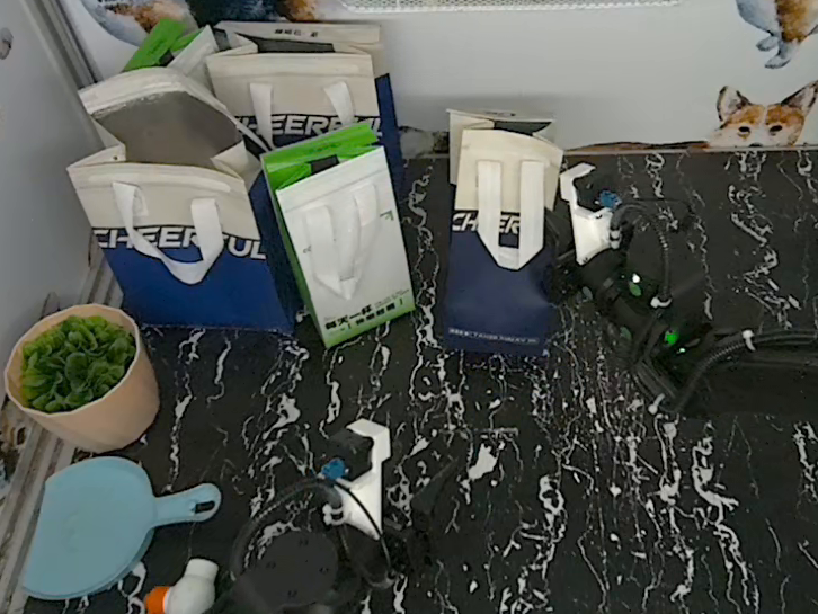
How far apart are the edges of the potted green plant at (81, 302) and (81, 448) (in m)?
0.158
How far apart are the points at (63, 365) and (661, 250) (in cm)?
63.6
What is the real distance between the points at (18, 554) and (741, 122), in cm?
107.5
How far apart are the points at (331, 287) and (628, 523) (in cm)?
40.6
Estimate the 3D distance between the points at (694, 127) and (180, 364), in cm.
78.6
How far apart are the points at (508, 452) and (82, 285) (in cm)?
64.5
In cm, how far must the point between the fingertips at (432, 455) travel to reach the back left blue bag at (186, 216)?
35.9
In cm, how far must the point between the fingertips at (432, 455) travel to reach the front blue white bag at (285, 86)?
46.9
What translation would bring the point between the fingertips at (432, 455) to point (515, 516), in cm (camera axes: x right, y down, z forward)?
8.1, 9.3, 10.5
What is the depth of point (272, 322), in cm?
102.8
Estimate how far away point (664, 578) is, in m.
0.860
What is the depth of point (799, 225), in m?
1.163
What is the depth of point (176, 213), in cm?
90.0
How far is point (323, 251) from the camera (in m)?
0.888
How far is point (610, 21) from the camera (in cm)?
111.7
